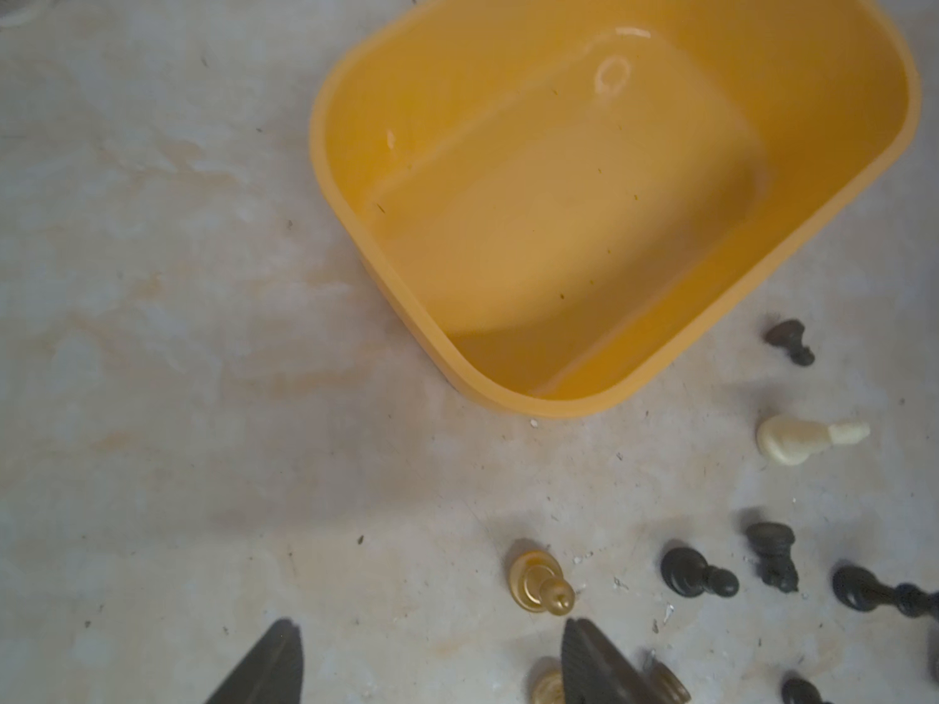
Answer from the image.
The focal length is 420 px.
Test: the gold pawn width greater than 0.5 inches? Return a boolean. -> True
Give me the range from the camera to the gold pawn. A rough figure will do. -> 7 inches.
